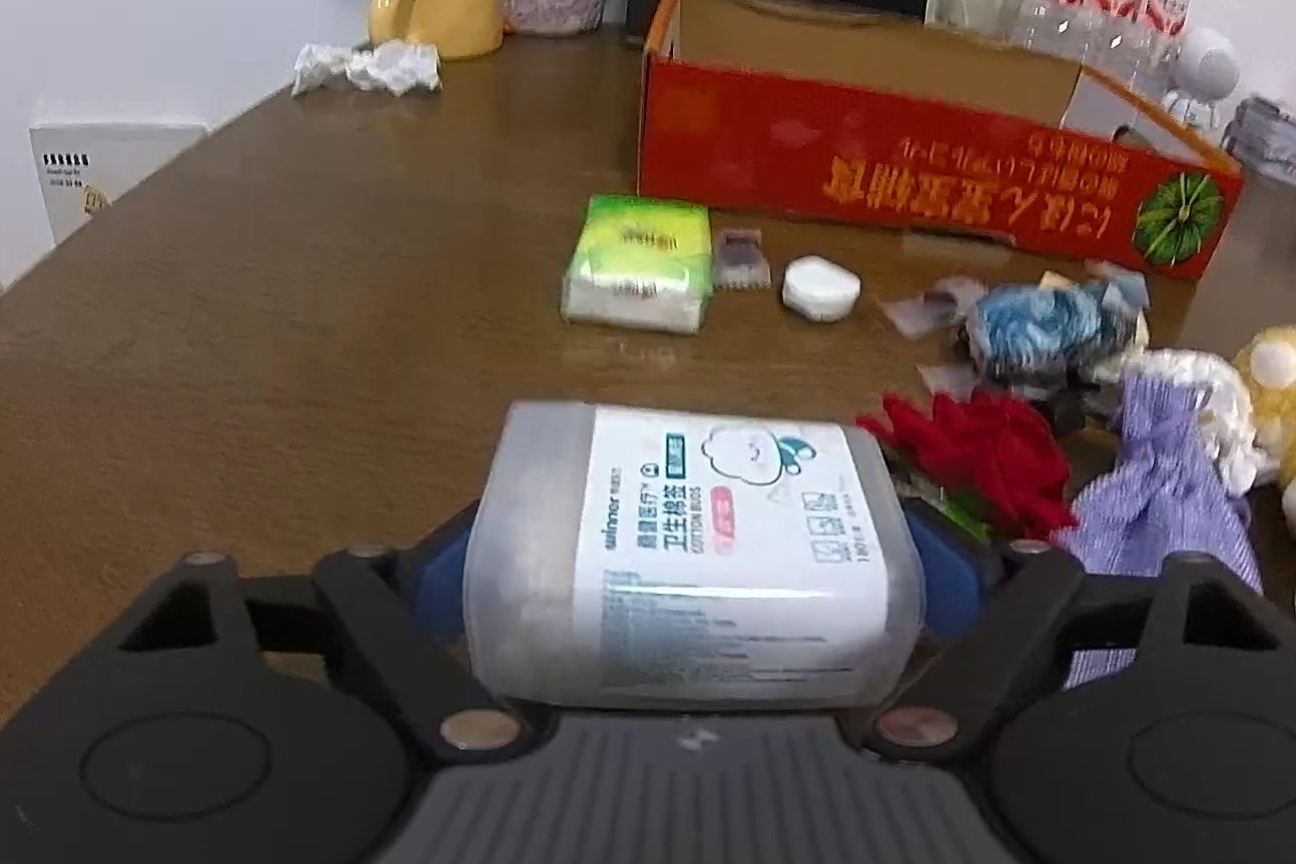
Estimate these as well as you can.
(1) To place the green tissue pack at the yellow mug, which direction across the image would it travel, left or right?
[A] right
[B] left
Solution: [B] left
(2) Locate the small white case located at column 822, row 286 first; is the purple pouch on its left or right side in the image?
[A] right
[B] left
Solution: [A] right
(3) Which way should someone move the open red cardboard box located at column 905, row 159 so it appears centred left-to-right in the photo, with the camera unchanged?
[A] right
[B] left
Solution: [B] left
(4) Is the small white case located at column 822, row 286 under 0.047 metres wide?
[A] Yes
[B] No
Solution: [A] Yes
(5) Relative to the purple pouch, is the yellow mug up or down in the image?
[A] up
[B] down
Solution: [A] up
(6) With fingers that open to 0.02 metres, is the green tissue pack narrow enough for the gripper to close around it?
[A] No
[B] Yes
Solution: [A] No
